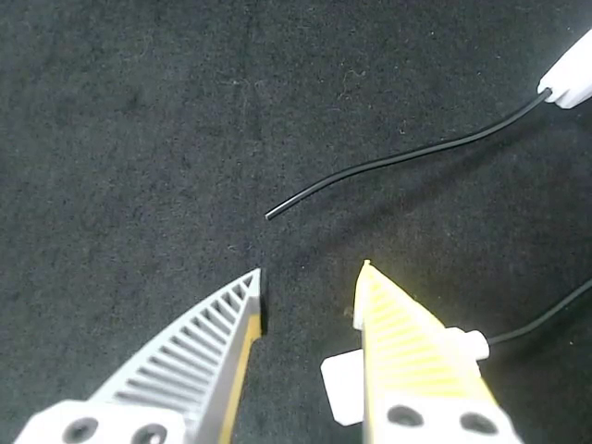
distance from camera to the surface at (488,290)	16.3 cm
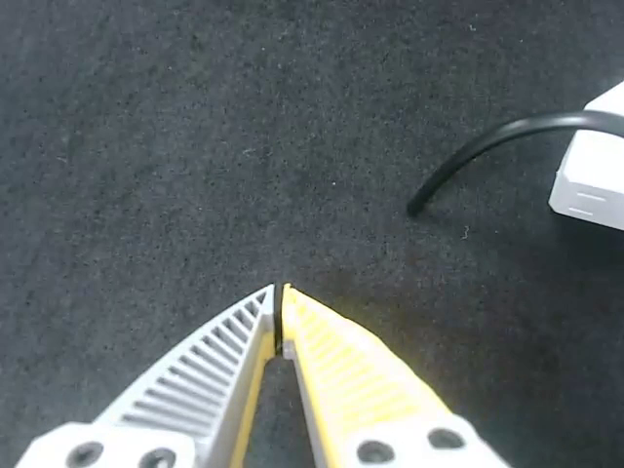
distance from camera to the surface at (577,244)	14.2 cm
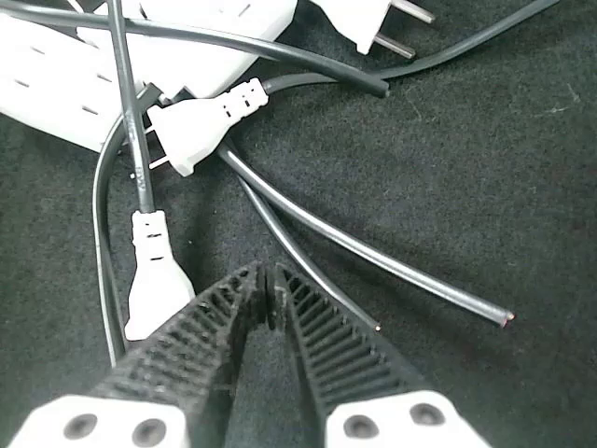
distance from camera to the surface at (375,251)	13.3 cm
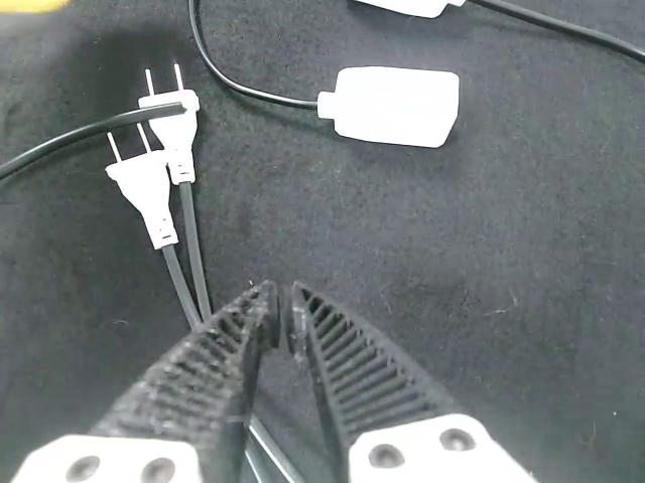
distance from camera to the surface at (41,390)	17.7 cm
